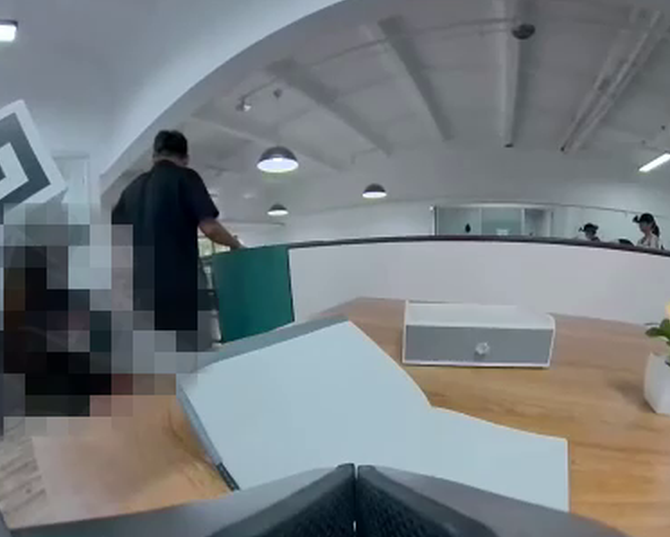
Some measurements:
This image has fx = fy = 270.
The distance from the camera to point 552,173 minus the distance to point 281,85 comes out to 0.9 m.
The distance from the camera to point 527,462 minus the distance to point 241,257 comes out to -1.3 m.
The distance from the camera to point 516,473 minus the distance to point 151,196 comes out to -1.1 m.
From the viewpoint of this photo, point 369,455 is 0.2 m away.
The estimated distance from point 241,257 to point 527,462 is 1.5 m.
